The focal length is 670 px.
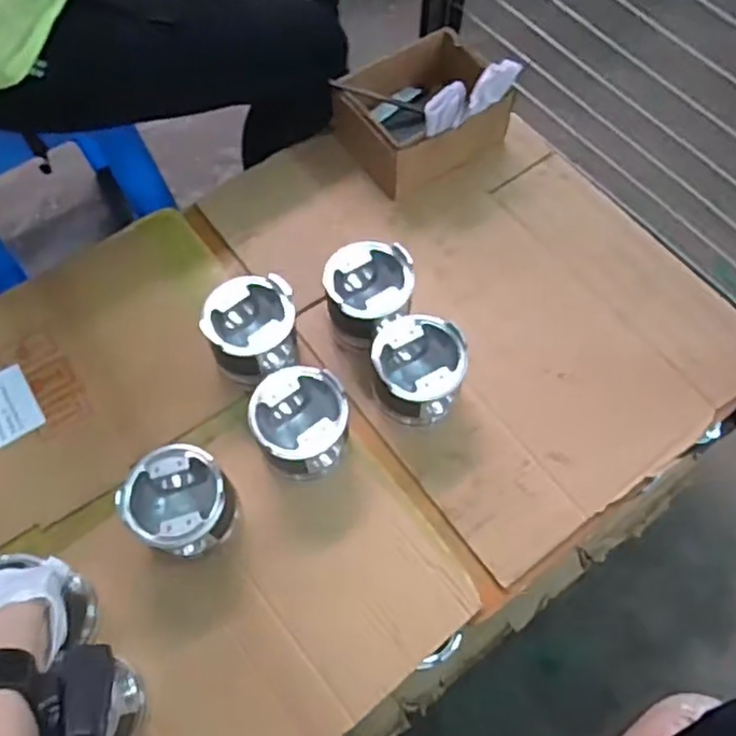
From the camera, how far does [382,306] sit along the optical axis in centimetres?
73.0

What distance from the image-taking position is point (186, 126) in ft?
4.320

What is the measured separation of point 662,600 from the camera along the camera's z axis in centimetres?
100.6

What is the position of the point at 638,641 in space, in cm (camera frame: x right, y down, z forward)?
(39.9, 40.4, 99.1)

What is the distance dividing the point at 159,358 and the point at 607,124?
642 mm

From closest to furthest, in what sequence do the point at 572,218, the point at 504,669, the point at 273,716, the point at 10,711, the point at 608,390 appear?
the point at 10,711 < the point at 273,716 < the point at 608,390 < the point at 572,218 < the point at 504,669

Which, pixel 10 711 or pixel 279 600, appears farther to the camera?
pixel 279 600

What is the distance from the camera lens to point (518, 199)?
0.907 m

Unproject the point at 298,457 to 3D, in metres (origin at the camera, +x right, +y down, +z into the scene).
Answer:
(-0.069, 0.089, 0.665)

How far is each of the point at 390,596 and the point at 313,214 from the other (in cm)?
48.8

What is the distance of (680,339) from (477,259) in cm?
26.2

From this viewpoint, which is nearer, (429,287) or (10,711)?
(10,711)

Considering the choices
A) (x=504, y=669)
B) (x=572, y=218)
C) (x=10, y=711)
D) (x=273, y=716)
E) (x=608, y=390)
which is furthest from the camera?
(x=504, y=669)

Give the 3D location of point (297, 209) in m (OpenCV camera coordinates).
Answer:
(-0.093, -0.210, 0.889)

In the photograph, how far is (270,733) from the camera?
0.641m

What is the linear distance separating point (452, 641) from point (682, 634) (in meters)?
0.499

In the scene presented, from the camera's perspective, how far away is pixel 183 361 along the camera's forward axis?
826 mm

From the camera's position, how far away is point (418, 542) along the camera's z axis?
28.37 inches

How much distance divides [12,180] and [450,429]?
98.0cm

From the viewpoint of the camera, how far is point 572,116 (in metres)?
0.910

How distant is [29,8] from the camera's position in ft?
2.175

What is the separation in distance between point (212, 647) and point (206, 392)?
0.987 ft
